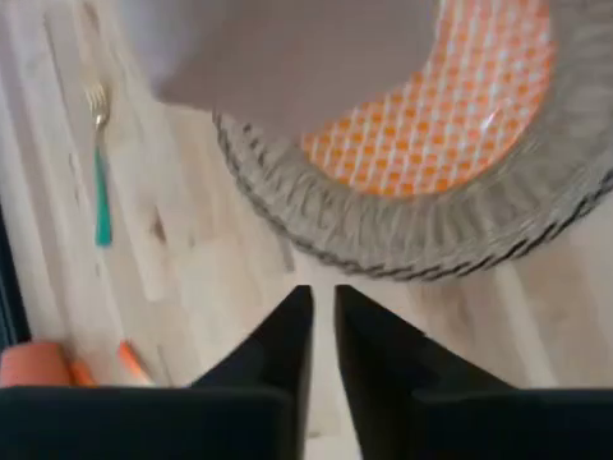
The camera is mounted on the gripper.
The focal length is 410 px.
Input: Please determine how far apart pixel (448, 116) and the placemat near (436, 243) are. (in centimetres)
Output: The vector from pixel (448, 116) to the placemat near (436, 243) has a length of 10.6 centimetres.
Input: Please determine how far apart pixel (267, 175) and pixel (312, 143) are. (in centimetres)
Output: The vector from pixel (267, 175) to pixel (312, 143) has a length of 6.0 centimetres.
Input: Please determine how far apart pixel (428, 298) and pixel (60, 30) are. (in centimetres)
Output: The vector from pixel (428, 298) to pixel (60, 30) has a length of 52.1 centimetres.
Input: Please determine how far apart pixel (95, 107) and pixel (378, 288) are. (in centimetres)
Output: The vector from pixel (95, 107) to pixel (378, 288) has a length of 37.8 centimetres.
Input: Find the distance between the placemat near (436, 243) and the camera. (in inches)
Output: Seen from the camera, the placemat near (436, 243) lies at a depth of 14.1 inches.
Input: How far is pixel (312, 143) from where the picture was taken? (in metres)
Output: Along the camera's viewing axis, pixel (312, 143) is 0.371 metres out.
